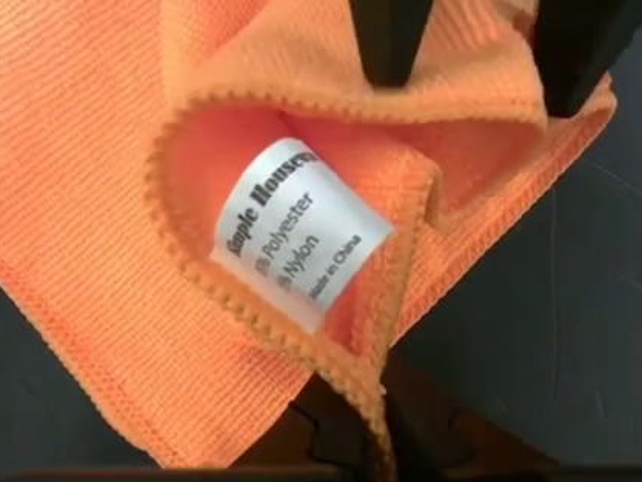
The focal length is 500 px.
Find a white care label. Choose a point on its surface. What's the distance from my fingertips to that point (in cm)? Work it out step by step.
Where the fingertips would meet: pixel (362, 369), depth ≈ 11.0 cm
White care label: pixel (300, 231), depth ≈ 8.6 cm
Forward = object depth - fingertip depth = 8.6 - 11.0 = -2.4 cm
Right of the fingertips ≈ -1.3 cm
Down from the fingertips ≈ -2.8 cm
Distance = √(forward² + right² + down²) = √((-2.4)² + (-1.3)² + (-2.8)²) = 3.9 cm
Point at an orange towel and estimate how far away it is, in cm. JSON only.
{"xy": [63, 128], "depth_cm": 11.8}
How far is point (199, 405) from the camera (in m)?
0.116
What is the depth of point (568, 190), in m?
0.155
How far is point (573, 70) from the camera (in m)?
0.095
